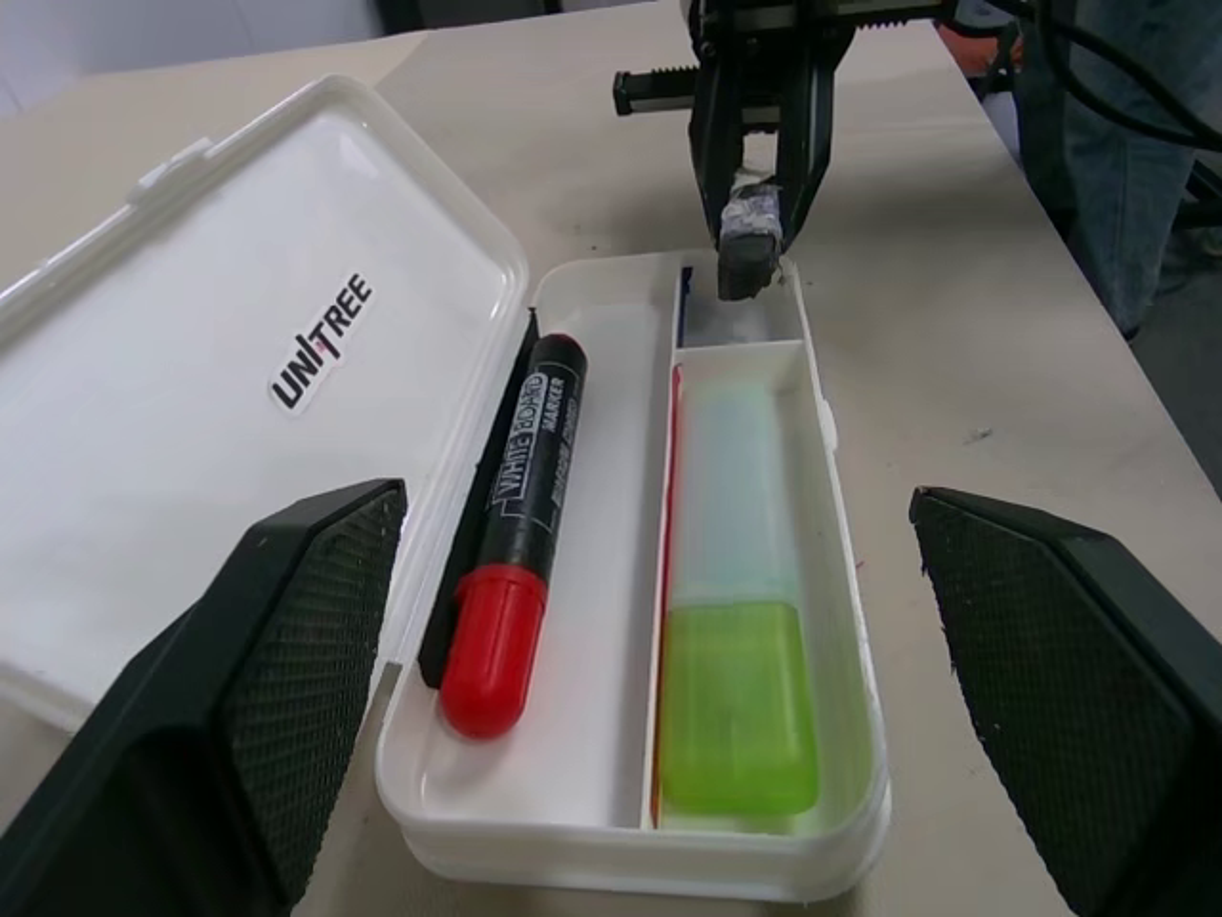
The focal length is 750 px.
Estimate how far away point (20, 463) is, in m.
0.114
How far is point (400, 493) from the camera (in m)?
0.104
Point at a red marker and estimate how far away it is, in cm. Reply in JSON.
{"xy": [503, 593], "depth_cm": 15.0}
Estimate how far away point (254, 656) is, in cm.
6.2
